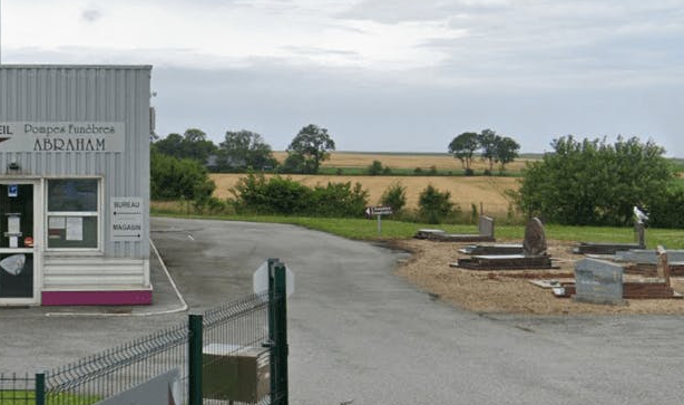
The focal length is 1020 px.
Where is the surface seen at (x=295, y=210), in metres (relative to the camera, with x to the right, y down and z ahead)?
(-2.35, 0.39, 51.97)

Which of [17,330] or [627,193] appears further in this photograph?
[627,193]

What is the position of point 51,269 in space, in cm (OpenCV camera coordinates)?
(-561, 129, 1969)

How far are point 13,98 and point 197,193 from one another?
1343 inches

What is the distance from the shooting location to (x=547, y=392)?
518 inches

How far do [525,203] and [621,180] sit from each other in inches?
192

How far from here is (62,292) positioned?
19.6 meters

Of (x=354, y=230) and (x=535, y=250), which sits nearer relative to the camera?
(x=535, y=250)

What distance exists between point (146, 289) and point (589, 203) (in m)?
34.2

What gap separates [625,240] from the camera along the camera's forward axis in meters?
39.6

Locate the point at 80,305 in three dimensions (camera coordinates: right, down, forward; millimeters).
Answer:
(-5048, 1981, 19717)

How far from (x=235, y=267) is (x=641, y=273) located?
35.5 feet

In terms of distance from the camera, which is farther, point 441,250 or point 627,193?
point 627,193

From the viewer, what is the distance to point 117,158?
19.8 m

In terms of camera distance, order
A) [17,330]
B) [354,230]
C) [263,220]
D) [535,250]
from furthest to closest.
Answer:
[263,220], [354,230], [535,250], [17,330]

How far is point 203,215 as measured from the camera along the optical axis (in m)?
50.6

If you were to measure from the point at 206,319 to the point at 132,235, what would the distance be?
5.53m

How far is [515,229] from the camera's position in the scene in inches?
1764

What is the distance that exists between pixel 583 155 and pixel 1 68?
35968mm

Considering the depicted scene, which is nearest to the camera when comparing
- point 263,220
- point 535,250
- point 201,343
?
point 201,343

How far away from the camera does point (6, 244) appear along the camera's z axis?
64.6 ft

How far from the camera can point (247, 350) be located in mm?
8352

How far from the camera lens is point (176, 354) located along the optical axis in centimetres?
1353
